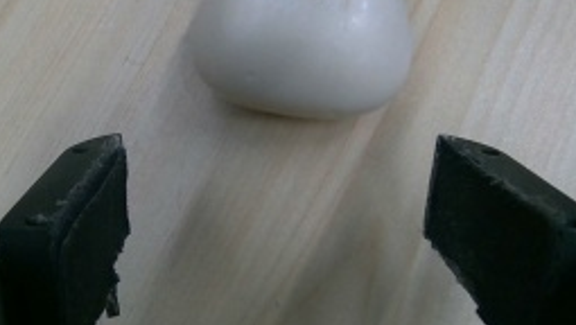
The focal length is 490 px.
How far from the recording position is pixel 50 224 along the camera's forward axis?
0.064 meters

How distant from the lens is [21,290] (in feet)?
0.214

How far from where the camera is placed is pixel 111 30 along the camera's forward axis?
137 millimetres

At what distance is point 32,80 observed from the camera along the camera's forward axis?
135 millimetres

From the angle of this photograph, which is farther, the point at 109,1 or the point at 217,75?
the point at 109,1

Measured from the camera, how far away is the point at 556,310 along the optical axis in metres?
0.074

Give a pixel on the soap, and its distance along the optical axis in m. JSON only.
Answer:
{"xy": [310, 14], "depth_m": 0.105}

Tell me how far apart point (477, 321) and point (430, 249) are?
0.020m

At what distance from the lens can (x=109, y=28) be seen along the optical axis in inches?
5.42

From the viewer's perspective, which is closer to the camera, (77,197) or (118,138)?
(77,197)

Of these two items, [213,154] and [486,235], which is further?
[213,154]

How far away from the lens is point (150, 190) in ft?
0.427

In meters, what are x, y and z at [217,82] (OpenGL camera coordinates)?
(-0.017, 0.019, -0.114)

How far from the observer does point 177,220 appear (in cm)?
12.9

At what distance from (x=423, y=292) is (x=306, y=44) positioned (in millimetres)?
68

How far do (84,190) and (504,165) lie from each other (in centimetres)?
7.0

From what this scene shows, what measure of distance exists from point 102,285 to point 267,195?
57mm

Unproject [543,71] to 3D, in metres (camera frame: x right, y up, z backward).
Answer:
(0.067, 0.025, -0.137)
